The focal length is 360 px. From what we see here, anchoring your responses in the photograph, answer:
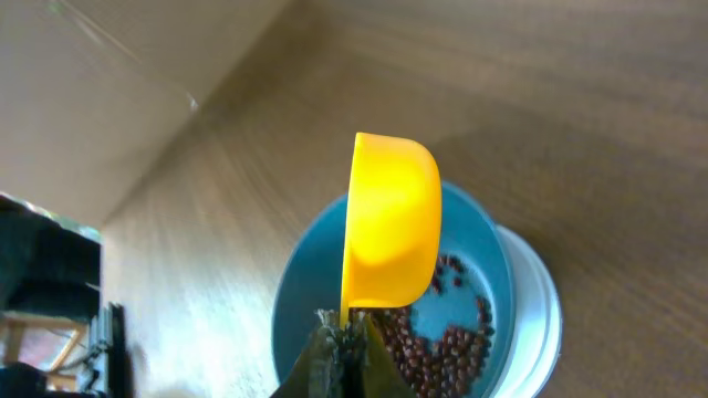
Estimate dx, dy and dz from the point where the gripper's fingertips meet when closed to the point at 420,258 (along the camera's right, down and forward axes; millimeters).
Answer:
(21, -17, 13)

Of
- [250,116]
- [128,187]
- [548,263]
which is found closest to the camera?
[548,263]

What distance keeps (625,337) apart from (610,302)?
2.2 cm

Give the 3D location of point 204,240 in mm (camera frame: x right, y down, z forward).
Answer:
(-232, 67, 566)

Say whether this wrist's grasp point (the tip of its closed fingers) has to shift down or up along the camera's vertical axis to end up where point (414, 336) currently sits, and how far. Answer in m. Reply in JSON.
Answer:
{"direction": "down", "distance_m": 0.063}

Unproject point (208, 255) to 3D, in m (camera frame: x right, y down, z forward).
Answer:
(-0.213, 0.086, 0.537)

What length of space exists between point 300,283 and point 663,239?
0.815 ft

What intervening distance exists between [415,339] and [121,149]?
33.49 inches

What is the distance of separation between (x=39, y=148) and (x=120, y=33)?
11.84 inches

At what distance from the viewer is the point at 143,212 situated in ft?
2.533

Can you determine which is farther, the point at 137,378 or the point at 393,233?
the point at 137,378

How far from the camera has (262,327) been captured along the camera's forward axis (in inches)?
15.72

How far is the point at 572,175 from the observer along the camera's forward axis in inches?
11.17

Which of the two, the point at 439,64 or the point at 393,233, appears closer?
the point at 393,233

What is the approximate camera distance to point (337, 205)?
0.276 m

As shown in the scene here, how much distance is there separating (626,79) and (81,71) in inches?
35.81

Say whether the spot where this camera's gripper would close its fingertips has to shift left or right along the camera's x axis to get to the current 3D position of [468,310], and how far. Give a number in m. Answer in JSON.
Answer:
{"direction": "right", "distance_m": 0.080}

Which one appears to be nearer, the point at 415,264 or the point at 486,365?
the point at 415,264

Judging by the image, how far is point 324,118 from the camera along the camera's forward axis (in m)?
0.530

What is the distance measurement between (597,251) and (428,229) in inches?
8.16

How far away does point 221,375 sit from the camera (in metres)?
0.403

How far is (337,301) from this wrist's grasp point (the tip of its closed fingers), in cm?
20.0

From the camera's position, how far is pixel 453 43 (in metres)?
0.443

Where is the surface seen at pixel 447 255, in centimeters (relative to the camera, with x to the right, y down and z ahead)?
(7.2, 4.3, 26.9)

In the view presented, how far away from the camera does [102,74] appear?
0.749 meters

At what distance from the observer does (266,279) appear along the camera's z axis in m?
0.436

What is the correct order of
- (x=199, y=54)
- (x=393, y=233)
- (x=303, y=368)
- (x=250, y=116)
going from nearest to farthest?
(x=303, y=368) < (x=393, y=233) < (x=250, y=116) < (x=199, y=54)
